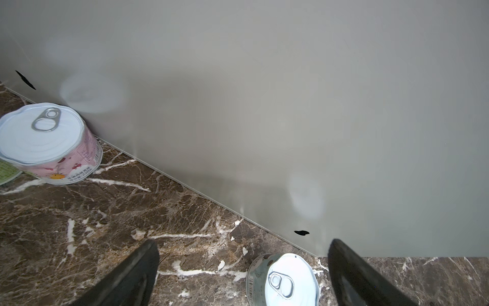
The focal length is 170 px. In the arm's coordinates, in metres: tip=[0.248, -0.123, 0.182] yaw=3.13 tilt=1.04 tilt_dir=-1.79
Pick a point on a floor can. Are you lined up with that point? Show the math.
Floor can: at (286, 280)
Where the gripper would land if lowered vertically: (198, 259)
Error right in the image ~ 0.098 m
Error up in the image ~ -0.022 m
Image right, in the arm's axes = (cos(yaw), sin(yaw)) = (cos(3.13), sin(3.13)) = (-1.000, 0.012)
Image up, in the arm's axes = (-sin(yaw), cos(yaw)) = (-0.012, -1.000)
Move = error right * image right + error up * image up = 0.098 * (-1.000, 0.012) + (-0.022) * (-0.012, -1.000) = (-0.098, 0.023) m
Goal = tip + move = (0.248, -0.123) + (-0.098, 0.023) = (0.150, -0.100) m
Length of the move = sqrt((-0.098)**2 + 0.023**2) = 0.101 m
Lined up (within 0.02 m)? 0.101 >= 0.02, so no
